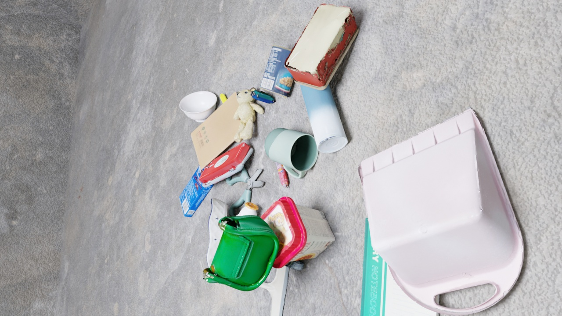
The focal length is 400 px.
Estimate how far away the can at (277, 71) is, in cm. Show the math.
Opposite edges: (288, 49), (274, 92)
Actual size ≈ 11.1 cm
Size in the image = sqrt((288 - 274)^2 + (92 - 49)^2) = 45 px
Depth = focal length * actual size / size in the image = 400 * 11.1 / 45 = 98.7 cm
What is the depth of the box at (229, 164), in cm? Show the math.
Opposite edges: (199, 181), (253, 148)
Actual size ≈ 17.4 cm
Size in the image = sqrt((253 - 199)^2 + (181 - 148)^2) = 63 px
Depth = focal length * actual size / size in the image = 400 * 17.4 / 63 = 110.5 cm
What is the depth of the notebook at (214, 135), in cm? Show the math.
Opposite edges: (235, 93), (200, 168)
Actual size ≈ 24.4 cm
Size in the image = sqrt((235 - 200)^2 + (168 - 93)^2) = 83 px
Depth = focal length * actual size / size in the image = 400 * 24.4 / 83 = 117.6 cm
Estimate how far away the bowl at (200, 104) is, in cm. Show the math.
Opposite edges: (179, 105), (216, 105)
Actual size ≈ 11.7 cm
Size in the image = 216 - 179 = 37 px
Depth = focal length * actual size / size in the image = 400 * 11.7 / 37 = 126.5 cm
